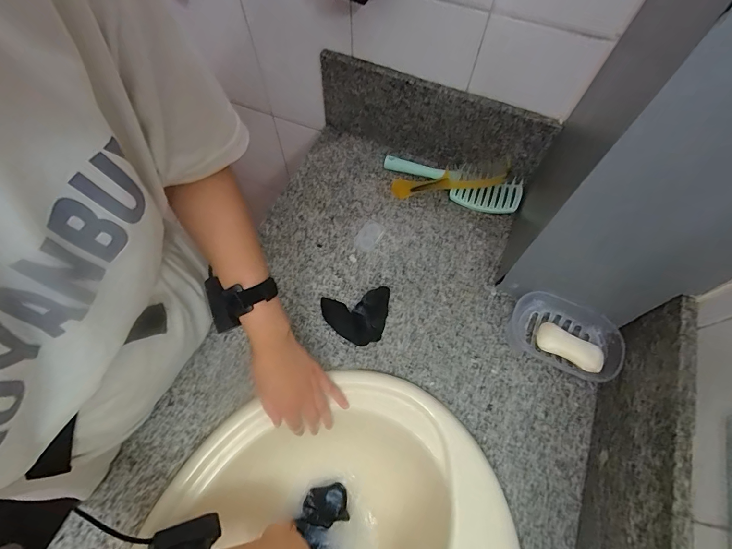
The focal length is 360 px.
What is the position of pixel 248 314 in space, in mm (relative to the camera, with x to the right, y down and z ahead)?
(-138, 46, 418)

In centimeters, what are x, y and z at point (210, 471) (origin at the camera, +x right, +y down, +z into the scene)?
(-19.9, 25.3, 45.7)

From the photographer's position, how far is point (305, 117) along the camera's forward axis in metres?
0.737

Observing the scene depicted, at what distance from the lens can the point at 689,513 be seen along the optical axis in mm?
332

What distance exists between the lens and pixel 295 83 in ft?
2.204

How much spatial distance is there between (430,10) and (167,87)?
37.8 cm

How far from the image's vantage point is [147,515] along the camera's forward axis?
0.439 meters

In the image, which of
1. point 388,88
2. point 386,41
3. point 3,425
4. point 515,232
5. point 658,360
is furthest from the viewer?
point 515,232

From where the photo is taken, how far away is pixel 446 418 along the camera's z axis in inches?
19.50

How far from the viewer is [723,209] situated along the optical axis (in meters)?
0.350

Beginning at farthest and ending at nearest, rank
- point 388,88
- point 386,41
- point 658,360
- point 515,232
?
point 515,232, point 388,88, point 386,41, point 658,360

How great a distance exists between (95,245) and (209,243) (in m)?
0.155

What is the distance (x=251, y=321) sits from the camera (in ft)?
1.381

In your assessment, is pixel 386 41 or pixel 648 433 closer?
pixel 648 433

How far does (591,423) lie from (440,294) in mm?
275

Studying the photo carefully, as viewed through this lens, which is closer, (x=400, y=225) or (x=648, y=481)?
(x=648, y=481)

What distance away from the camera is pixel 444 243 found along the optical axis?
62.0 centimetres

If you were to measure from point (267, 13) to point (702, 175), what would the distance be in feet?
2.059

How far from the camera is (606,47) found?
460 millimetres

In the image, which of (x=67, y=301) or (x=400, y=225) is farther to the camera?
(x=400, y=225)

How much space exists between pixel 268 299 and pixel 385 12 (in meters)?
0.430

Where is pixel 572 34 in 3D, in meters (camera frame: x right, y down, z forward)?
(0.268, -0.311, 0.461)

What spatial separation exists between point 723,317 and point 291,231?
58.0cm
